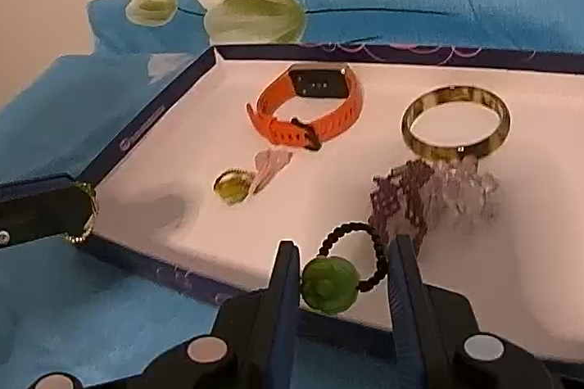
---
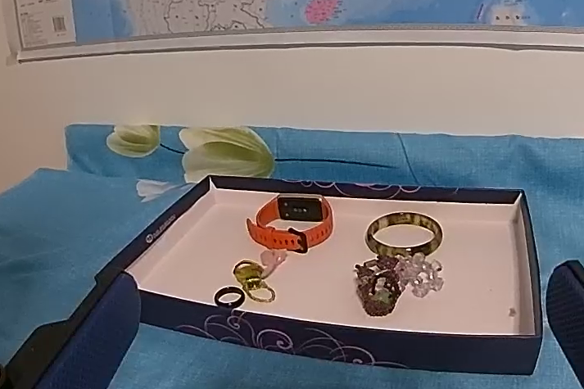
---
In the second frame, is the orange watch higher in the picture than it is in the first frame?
No
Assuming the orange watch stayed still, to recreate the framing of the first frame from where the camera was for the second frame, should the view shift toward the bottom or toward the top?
Toward the bottom
